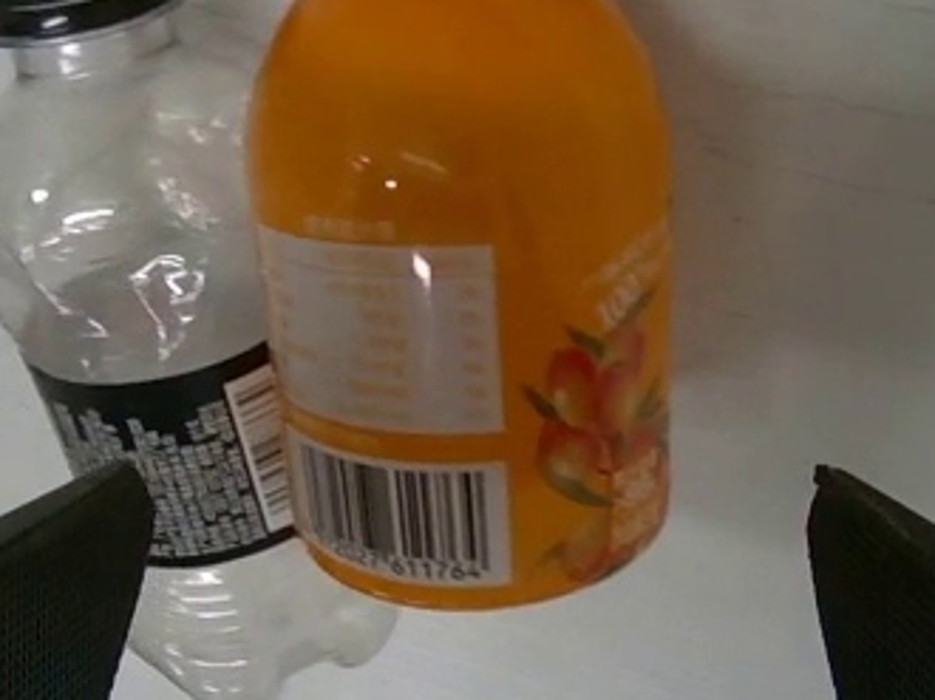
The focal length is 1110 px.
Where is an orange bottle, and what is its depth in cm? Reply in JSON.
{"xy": [460, 162], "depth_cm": 14.2}
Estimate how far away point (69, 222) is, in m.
0.181
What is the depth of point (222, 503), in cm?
20.0
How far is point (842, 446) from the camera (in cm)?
22.3
